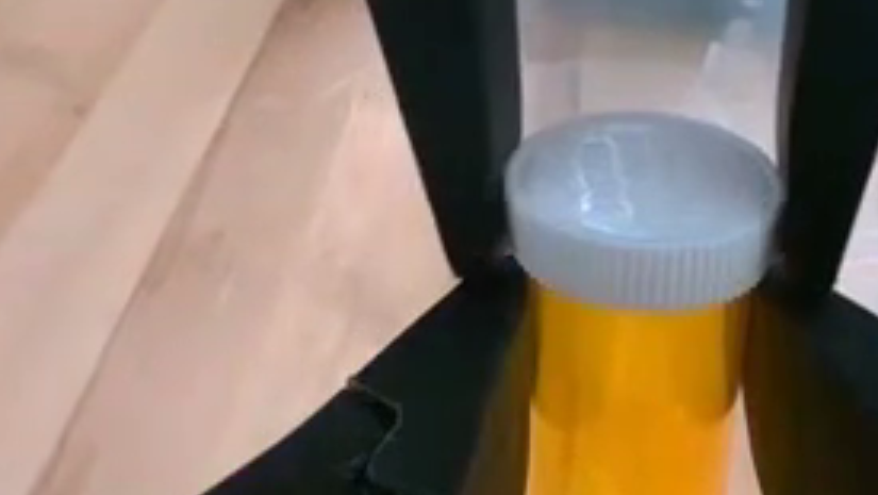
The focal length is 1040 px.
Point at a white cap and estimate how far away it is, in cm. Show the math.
Pixel: (643, 193)
Endpoints: (509, 210), (777, 210)
Size in pixels = 777 − 509 = 268 px
True size ≈ 2.4 cm
Distance from the camera = focal length × true size / size in pixels = 1040 × 2.4 / 268 = 9.3 cm
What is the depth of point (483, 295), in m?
0.093
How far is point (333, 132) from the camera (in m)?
0.404
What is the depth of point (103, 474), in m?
0.278
